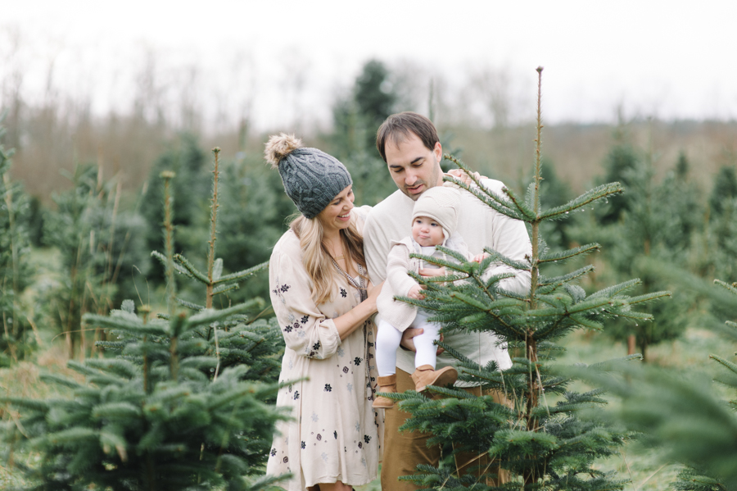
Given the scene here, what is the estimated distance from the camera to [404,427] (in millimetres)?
2344

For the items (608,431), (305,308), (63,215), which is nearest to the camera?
(608,431)

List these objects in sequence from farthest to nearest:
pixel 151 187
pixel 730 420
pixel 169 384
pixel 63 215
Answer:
pixel 151 187, pixel 63 215, pixel 169 384, pixel 730 420

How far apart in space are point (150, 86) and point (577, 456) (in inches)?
1317

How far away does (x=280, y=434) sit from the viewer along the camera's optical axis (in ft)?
5.77

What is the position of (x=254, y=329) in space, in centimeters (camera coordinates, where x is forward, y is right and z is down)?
(324, -71, 52)

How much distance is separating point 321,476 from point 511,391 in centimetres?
111

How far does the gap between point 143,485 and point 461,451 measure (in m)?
1.31

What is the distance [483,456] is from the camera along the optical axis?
8.29 feet

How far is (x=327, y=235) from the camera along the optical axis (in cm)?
304

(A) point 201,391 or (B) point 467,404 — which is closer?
(A) point 201,391

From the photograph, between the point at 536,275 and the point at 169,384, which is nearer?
the point at 169,384

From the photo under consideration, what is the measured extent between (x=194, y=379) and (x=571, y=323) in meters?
1.49

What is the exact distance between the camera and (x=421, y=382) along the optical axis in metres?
2.42

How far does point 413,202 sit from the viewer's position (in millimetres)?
2973

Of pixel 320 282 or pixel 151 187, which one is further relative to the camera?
pixel 151 187

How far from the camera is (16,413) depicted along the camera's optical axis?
3.30 meters

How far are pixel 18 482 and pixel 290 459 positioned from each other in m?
1.94

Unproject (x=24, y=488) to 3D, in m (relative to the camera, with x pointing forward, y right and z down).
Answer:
(1.65, -1.09, 0.78)

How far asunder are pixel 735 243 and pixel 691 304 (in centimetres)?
142

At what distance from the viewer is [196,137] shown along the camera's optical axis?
57.5 feet

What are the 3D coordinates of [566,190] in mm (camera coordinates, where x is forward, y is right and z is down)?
(15156, 5794, -1608)

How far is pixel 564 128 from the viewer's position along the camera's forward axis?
2973 centimetres
